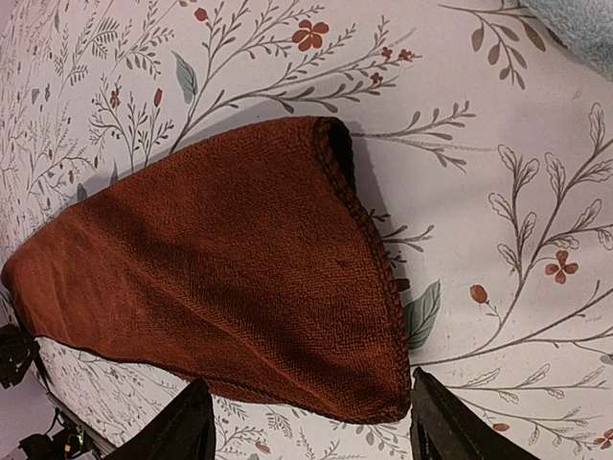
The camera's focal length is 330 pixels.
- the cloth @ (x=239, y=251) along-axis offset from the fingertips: 2.5 in
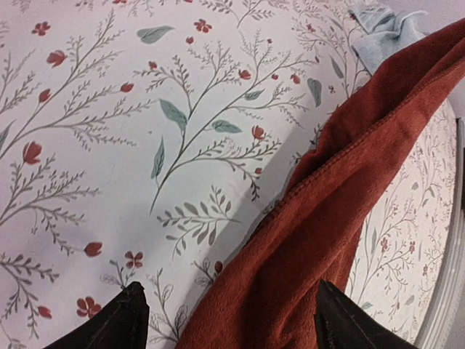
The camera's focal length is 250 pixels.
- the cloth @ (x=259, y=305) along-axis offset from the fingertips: 1.4 in
